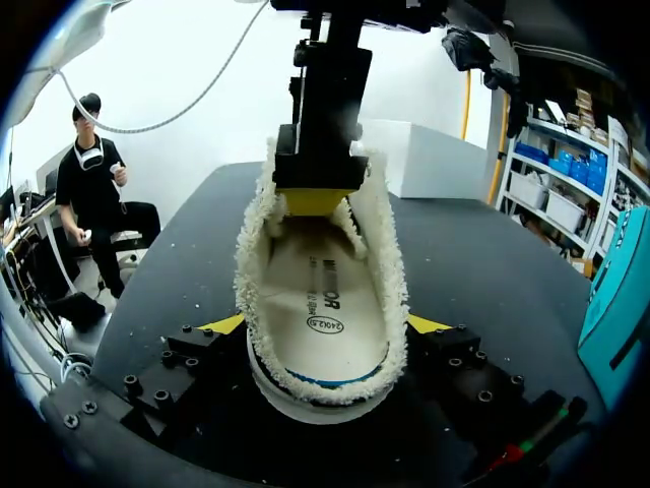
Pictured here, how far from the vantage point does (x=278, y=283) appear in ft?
0.40

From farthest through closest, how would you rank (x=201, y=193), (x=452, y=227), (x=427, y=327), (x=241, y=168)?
(x=241, y=168) > (x=201, y=193) > (x=452, y=227) > (x=427, y=327)

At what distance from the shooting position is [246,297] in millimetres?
79

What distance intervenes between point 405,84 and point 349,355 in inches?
68.84

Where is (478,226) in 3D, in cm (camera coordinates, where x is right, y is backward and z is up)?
(26.3, -29.7, 2.5)

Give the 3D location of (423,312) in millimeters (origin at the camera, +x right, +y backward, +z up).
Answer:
(72, -139, -52)

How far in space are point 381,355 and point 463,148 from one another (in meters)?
0.47

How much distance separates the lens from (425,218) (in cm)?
30.1

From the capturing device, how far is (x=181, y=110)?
3.193ft

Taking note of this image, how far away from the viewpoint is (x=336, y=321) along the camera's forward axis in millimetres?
98

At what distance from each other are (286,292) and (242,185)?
0.33m

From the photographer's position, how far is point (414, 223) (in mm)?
279

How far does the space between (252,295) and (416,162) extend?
1.219 ft

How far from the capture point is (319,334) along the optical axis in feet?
0.29

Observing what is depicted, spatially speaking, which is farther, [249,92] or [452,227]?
[249,92]

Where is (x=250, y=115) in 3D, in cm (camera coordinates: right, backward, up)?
(-46.7, -112.5, 78.8)

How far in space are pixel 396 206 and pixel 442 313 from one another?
0.23 meters

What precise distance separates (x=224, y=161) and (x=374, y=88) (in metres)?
1.15

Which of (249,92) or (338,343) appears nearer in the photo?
(338,343)

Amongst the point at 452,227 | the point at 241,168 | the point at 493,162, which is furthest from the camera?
the point at 493,162

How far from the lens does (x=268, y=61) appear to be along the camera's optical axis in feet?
3.14

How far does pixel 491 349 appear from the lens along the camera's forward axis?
10.3 cm

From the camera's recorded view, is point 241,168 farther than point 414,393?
Yes
